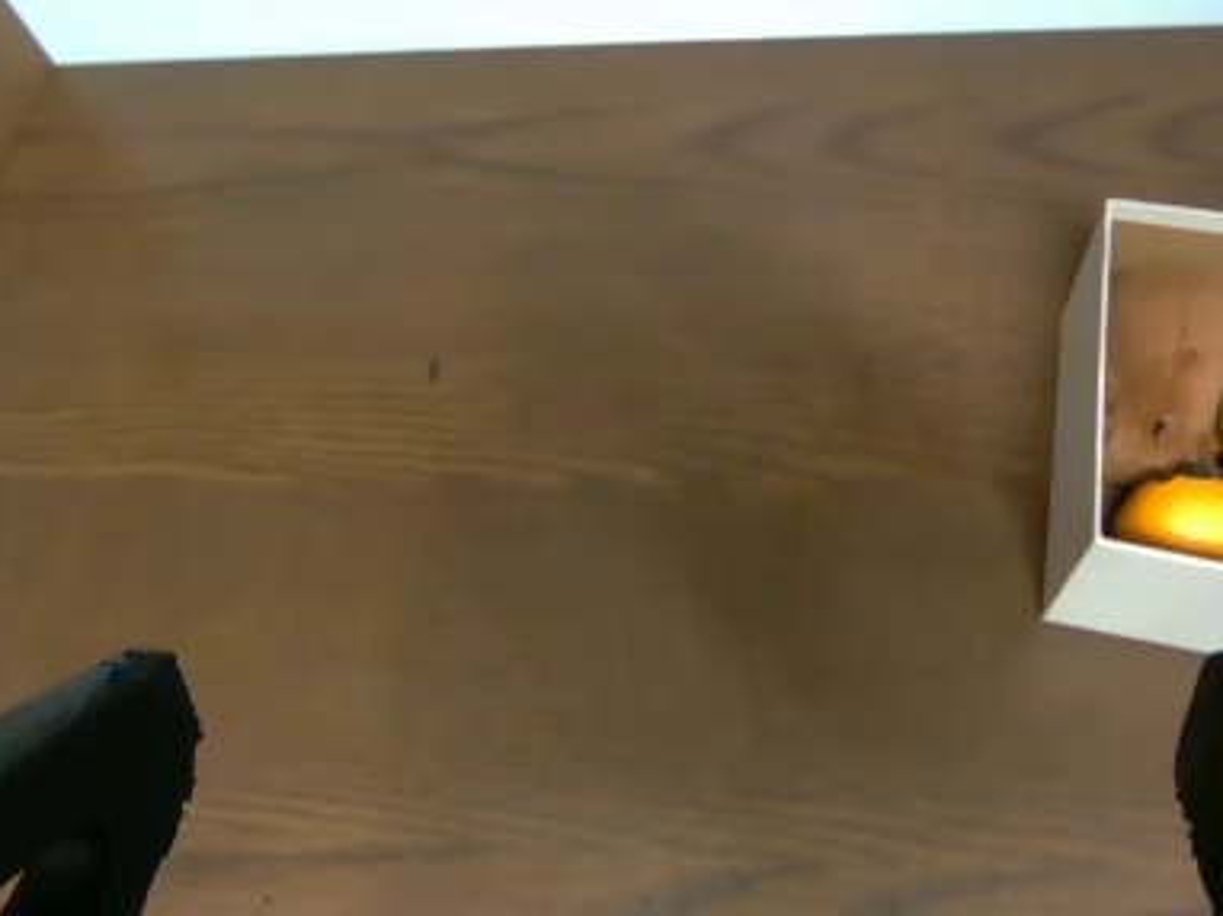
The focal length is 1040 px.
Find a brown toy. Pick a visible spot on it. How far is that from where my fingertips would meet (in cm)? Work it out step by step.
Where the fingertips would meet: at (655, 709), depth ≈ 9.5 cm
Brown toy: at (1176, 309), depth ≈ 48.9 cm
Ahead = object depth - fingertip depth = 48.9 - 9.5 = 39.4 cm
Right of the fingertips ≈ 24.2 cm
Down from the fingertips ≈ -4.9 cm
Total distance = √(ahead² + right² + down²) = √(39.4² + 24.2² + (-4.9)²) = 46.5 cm
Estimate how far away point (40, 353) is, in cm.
65.8
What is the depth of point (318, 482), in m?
0.587
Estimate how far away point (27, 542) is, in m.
0.585
